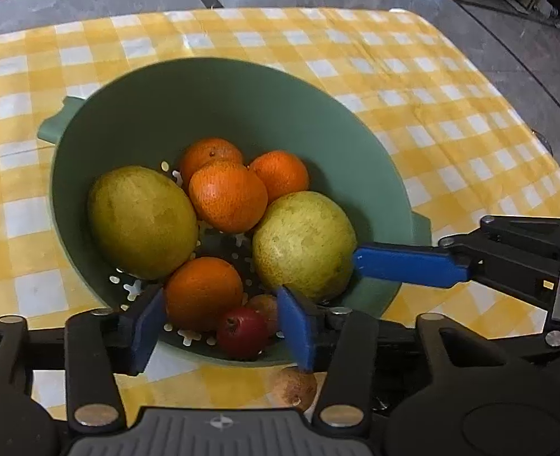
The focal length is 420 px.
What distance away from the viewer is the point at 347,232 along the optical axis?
240 millimetres

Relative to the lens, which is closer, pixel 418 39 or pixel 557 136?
pixel 418 39

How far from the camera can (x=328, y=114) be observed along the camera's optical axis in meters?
0.27

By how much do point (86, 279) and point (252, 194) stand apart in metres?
0.11

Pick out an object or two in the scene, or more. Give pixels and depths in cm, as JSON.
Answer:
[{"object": "colander", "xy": [219, 89], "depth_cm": 26.9}]

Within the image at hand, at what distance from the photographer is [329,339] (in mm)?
106

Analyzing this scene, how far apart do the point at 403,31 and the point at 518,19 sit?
2.74 m

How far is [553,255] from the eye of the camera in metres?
0.15

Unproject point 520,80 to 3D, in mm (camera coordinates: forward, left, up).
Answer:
(1717, -1211, 678)

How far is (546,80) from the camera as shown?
1908 millimetres

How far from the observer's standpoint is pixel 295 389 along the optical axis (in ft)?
0.72

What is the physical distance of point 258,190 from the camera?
242 mm

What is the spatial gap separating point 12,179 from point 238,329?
0.624 feet

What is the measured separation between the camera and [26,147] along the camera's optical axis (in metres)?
0.27

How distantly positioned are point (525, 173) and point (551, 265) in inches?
15.10

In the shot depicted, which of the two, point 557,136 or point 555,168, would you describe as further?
point 557,136

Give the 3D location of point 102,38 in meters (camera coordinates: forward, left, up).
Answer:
(0.356, 0.173, 0.187)
